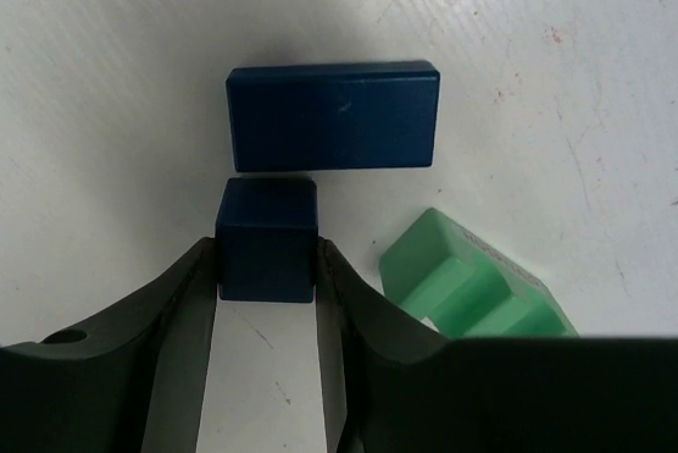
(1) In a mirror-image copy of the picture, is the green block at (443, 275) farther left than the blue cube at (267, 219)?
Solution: Yes.
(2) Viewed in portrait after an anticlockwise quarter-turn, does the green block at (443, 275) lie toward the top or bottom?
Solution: Top.
